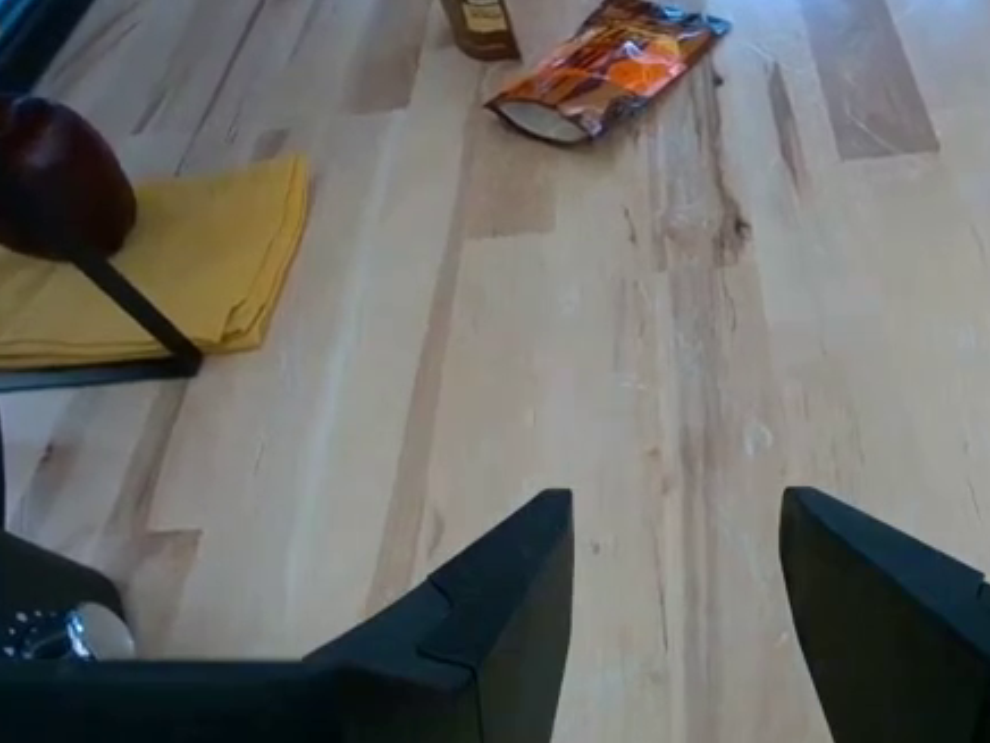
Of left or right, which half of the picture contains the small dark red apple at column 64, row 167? left
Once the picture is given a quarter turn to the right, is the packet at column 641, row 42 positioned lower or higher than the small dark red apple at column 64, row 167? lower
